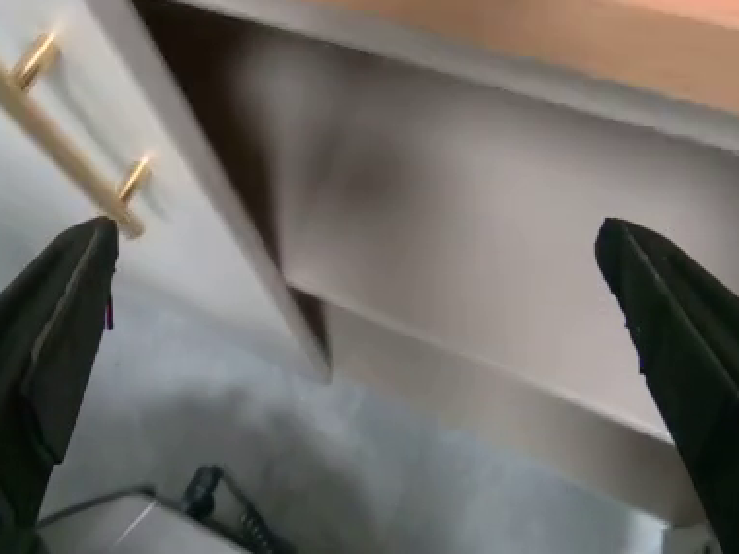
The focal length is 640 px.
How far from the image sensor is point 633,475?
68.2 cm

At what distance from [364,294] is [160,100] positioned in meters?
0.251

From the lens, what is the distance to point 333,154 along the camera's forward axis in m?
0.521

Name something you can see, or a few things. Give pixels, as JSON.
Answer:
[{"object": "gold bar handle", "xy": [55, 135]}]

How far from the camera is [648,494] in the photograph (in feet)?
2.218

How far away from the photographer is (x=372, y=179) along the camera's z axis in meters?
0.514

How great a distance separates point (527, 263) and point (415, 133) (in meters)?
0.142

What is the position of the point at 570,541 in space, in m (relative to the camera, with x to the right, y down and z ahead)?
(0.240, 0.318, 0.794)

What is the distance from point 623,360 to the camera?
0.455 metres

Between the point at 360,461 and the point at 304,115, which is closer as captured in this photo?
the point at 304,115

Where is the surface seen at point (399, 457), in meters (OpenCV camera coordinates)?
(0.037, 0.236, 0.842)

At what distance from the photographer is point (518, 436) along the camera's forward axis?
0.705 metres

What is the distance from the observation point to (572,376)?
453 millimetres

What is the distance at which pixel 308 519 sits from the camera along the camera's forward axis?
0.828 meters

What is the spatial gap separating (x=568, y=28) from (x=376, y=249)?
380mm

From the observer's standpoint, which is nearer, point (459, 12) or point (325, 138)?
point (459, 12)

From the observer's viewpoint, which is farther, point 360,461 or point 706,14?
point 360,461

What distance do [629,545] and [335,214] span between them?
1.866 ft
